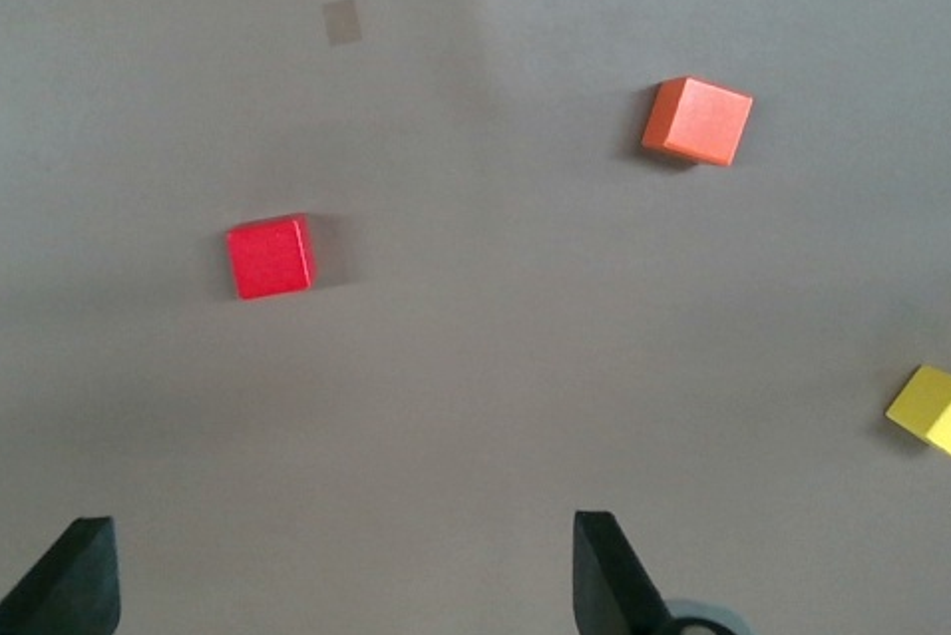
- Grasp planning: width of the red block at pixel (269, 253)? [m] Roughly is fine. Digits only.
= 0.06
